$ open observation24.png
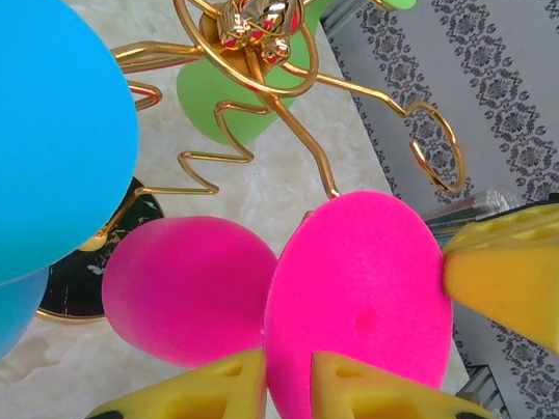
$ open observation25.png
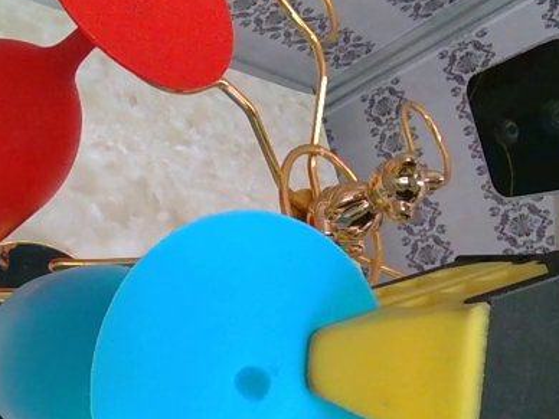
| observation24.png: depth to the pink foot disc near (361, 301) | 0.112 metres. |
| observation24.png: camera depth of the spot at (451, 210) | 0.547 metres. |
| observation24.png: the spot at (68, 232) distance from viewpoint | 0.076 metres. |
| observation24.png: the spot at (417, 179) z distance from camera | 0.761 metres. |
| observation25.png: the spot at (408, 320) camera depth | 0.125 metres. |
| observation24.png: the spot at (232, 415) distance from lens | 0.062 metres. |
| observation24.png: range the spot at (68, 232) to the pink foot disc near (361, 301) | 0.075 metres. |
